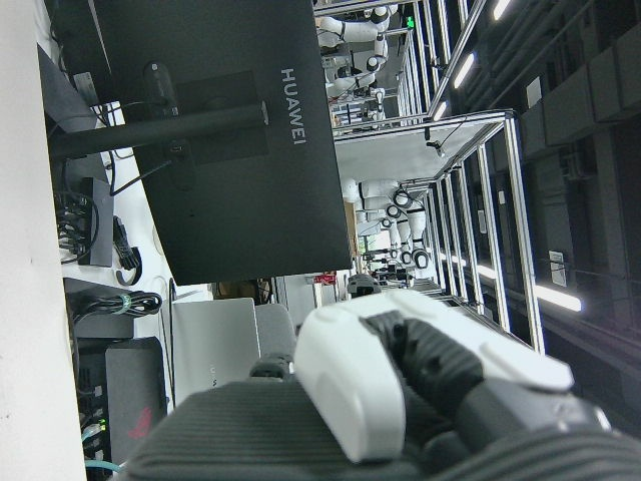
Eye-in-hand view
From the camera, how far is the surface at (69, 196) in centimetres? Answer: Roughly 68.6 centimetres.
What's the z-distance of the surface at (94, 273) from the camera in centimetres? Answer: Roughly 73.7 centimetres.
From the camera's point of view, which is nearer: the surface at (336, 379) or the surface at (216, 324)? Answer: The surface at (336, 379).
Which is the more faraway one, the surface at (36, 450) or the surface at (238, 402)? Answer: The surface at (36, 450).
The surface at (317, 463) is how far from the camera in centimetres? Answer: Roughly 8.4 centimetres.
